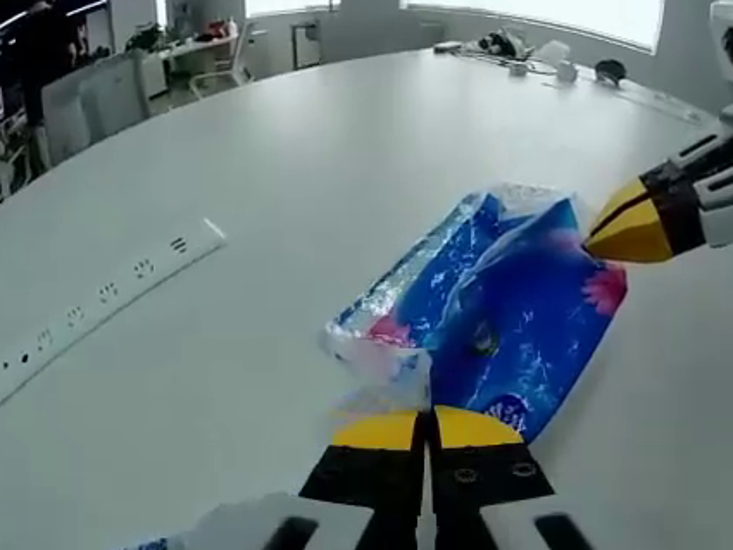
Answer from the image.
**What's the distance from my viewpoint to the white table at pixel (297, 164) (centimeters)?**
I'd say 42.2 centimeters.

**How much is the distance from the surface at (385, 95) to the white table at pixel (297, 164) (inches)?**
Close to 12.9 inches.

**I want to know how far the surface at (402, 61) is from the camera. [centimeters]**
Estimated at 96.5 centimeters.

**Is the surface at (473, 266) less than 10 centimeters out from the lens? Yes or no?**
no

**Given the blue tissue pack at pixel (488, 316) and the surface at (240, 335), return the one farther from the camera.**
The surface at (240, 335) is the farther one.

